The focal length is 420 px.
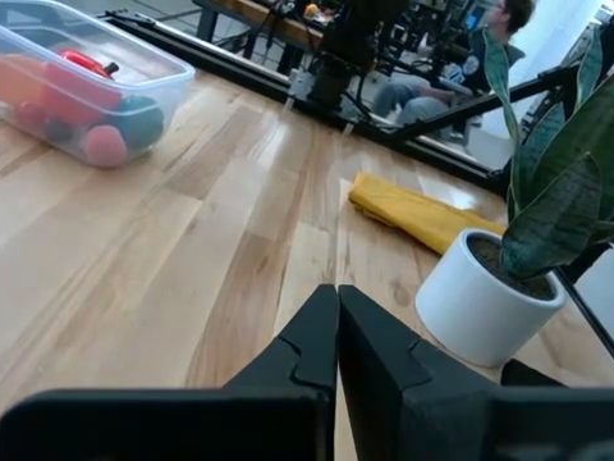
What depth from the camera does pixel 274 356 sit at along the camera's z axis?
0.07m

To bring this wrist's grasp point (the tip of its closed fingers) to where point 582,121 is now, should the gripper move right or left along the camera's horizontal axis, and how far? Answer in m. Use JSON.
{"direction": "right", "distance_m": 0.150}

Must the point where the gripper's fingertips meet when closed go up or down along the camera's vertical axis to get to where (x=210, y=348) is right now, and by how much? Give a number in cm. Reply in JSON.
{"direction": "down", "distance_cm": 5.1}

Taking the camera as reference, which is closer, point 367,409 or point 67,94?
point 367,409

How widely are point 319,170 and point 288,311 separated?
0.26m

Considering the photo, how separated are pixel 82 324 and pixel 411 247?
0.33m

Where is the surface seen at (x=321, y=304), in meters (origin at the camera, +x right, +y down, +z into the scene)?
(0.003, 0.016, 0.091)

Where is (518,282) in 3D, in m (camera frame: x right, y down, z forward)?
(0.168, 0.041, 0.327)

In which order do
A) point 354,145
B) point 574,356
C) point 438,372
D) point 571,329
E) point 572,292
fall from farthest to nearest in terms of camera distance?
point 354,145
point 572,292
point 571,329
point 574,356
point 438,372

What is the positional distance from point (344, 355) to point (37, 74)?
1.135ft

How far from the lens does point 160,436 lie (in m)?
0.04

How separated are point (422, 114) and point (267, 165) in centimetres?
35.1

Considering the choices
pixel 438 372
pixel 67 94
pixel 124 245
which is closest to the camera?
pixel 438 372

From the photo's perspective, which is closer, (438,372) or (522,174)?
(438,372)

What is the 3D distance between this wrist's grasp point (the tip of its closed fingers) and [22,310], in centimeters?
19.8

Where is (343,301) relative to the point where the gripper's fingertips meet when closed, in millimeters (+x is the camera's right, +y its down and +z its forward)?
(-2, -4, -16)

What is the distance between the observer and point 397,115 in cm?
73.0

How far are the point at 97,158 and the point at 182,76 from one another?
0.10 metres

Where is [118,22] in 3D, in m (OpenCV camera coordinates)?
(-0.311, -0.343, 0.680)

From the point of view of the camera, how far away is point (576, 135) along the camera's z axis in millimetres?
246

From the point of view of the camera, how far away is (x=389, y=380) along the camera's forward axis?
6.2cm

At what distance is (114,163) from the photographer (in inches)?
13.92

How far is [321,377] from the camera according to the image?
0.06 metres

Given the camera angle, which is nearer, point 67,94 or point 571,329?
point 67,94

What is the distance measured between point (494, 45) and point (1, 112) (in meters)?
0.40

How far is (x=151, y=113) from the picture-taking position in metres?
0.35

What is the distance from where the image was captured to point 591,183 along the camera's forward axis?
24.7 cm
